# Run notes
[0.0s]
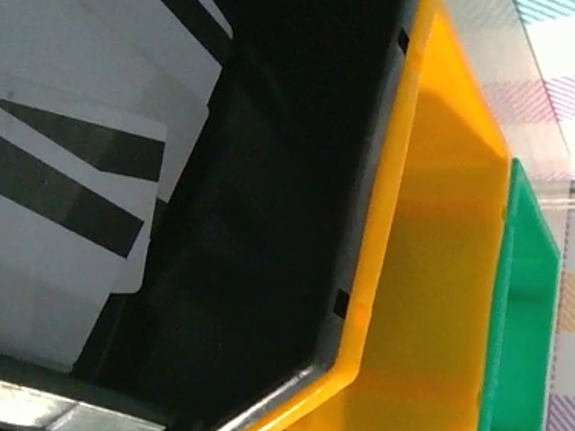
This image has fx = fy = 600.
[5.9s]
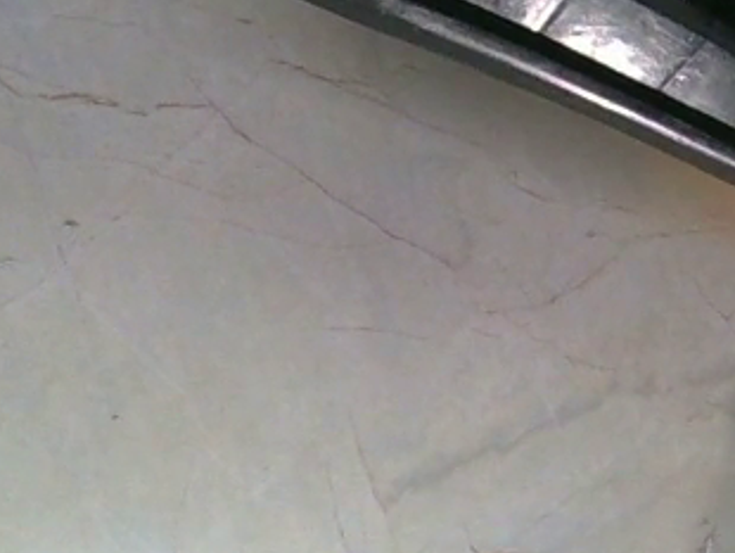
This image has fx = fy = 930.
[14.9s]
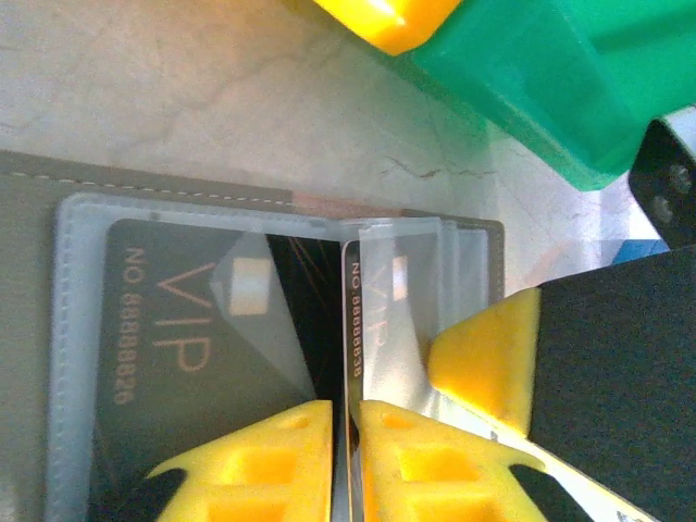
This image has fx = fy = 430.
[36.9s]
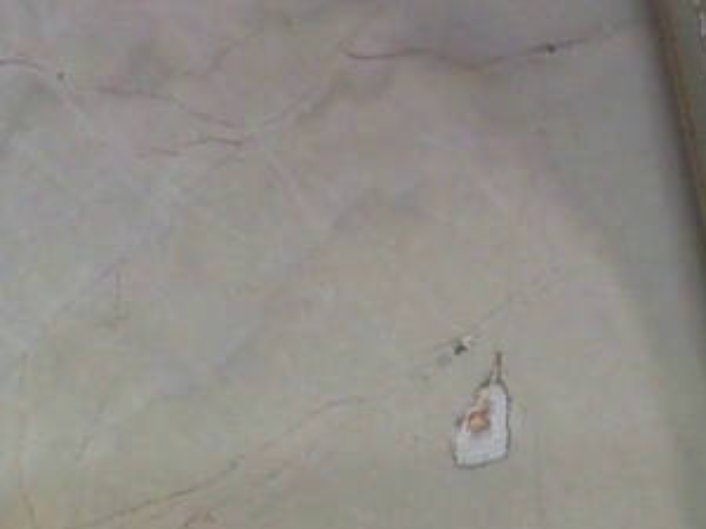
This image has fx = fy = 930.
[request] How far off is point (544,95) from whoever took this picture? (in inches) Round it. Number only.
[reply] 3
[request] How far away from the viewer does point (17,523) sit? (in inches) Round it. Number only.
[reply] 4
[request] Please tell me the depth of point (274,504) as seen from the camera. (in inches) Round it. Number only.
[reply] 4
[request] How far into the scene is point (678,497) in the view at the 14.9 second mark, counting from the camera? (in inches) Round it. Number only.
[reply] 3
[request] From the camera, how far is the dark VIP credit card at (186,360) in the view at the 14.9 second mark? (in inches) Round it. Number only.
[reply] 3
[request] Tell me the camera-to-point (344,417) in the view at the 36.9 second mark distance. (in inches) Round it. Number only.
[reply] 4
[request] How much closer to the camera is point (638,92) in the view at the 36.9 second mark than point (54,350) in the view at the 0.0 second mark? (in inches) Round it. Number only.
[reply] 3
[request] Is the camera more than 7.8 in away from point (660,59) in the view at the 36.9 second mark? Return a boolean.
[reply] False
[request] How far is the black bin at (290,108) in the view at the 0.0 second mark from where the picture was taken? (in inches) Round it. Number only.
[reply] 8
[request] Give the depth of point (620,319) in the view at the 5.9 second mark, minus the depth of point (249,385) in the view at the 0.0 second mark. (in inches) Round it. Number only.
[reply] 2
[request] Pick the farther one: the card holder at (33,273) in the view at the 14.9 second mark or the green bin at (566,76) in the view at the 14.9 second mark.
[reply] green bin
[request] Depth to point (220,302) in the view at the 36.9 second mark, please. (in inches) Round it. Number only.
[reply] 4
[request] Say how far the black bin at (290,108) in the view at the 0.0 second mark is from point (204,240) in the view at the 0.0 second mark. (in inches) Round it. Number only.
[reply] 2
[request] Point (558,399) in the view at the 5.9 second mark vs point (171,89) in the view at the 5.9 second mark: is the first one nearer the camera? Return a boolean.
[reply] False
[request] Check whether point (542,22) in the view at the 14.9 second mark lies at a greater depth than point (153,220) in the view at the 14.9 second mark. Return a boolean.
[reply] True
